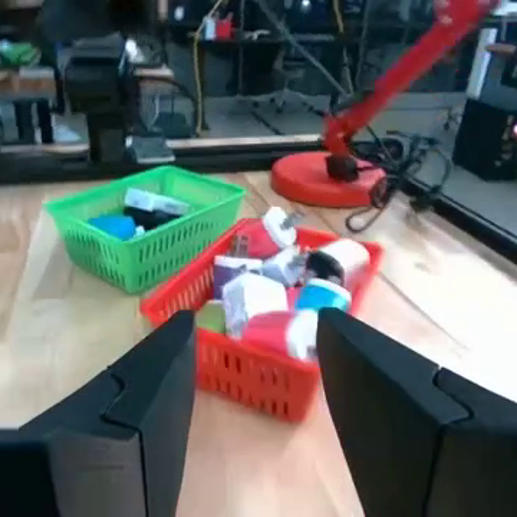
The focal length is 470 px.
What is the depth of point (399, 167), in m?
0.52
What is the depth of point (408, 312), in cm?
37.1
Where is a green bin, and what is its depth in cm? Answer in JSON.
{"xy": [134, 263], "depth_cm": 37.4}
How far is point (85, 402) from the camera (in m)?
0.07
